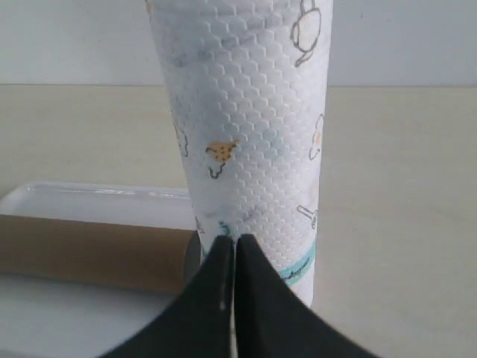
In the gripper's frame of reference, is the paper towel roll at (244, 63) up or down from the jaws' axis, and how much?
up: 5.9 cm
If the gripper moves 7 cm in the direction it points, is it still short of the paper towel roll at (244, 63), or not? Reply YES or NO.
NO
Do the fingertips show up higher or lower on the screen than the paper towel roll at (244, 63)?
lower
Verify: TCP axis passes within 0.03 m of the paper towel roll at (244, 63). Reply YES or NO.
NO
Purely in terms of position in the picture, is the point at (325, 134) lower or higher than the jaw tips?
higher
